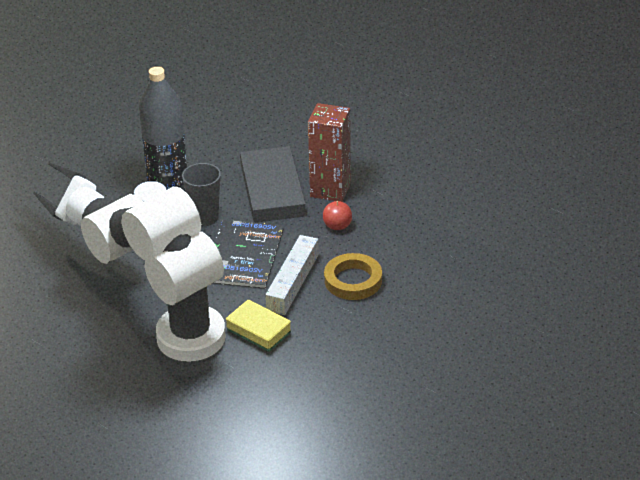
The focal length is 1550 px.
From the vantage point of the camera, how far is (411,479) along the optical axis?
2684mm

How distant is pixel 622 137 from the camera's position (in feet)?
11.32

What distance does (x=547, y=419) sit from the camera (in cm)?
278.8

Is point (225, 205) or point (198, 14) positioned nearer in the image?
point (225, 205)

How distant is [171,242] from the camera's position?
9.239 feet

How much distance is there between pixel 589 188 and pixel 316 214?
590mm

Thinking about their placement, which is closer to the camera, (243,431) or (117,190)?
(243,431)

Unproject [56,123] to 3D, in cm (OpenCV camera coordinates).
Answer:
(-60.3, -26.7, 353.8)

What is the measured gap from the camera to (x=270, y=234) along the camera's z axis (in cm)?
319.6

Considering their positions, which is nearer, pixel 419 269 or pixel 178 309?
pixel 178 309

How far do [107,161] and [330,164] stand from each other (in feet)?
1.73

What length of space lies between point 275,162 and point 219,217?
0.19 meters

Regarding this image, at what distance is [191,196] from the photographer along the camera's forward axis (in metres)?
3.19

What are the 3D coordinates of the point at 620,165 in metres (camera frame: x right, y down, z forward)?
(0.656, -0.163, 3.372)

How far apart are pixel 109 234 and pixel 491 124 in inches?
38.79

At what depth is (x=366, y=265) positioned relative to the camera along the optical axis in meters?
3.10

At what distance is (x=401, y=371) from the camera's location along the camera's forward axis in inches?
113.83
